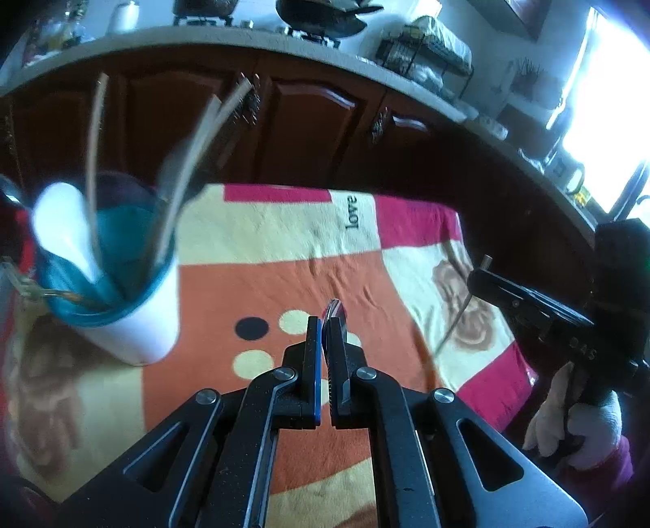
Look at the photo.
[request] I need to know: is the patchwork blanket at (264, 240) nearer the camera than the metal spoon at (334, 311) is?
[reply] nope
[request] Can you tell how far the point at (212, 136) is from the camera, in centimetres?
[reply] about 11.5 centimetres
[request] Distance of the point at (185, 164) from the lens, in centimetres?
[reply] about 11.5 centimetres
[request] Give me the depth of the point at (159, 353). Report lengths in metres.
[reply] about 0.185 metres
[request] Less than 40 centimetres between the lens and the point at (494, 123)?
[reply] nope
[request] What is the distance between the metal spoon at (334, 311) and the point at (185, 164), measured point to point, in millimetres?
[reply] about 115 millimetres
